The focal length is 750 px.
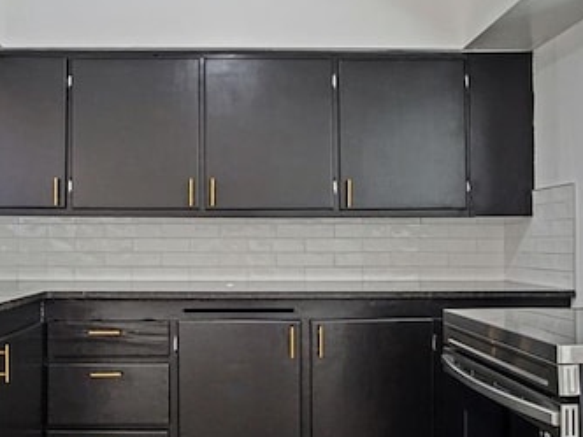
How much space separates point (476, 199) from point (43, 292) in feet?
6.70

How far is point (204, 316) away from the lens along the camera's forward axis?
3.18 meters

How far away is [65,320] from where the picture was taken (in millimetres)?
3155

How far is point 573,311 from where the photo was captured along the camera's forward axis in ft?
8.07

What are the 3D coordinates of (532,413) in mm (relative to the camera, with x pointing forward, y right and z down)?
(1721, 539, 438)

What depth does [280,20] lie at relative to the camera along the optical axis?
11.9 feet

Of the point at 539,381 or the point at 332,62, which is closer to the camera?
the point at 539,381

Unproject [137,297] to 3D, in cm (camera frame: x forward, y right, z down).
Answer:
(313, -65, 33)

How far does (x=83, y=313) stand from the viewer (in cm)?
316

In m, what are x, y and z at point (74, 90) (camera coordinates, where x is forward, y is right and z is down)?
(3.50, -1.02, -0.60)

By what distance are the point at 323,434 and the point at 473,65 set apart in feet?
6.11

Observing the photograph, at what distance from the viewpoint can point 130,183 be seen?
11.5ft

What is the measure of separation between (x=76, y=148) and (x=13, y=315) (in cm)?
104

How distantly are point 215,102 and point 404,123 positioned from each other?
0.90 meters

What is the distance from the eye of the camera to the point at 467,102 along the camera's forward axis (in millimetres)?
3679

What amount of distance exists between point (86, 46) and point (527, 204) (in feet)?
7.27

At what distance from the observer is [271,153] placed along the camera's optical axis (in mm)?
3552

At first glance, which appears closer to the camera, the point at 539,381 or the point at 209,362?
the point at 539,381

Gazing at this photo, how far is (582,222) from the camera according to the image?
3.20 metres

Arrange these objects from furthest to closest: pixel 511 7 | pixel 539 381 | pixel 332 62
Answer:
pixel 332 62 → pixel 511 7 → pixel 539 381

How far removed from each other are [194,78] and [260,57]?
1.08ft

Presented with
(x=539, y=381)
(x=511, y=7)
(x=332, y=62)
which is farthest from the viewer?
(x=332, y=62)

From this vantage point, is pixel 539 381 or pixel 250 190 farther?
pixel 250 190
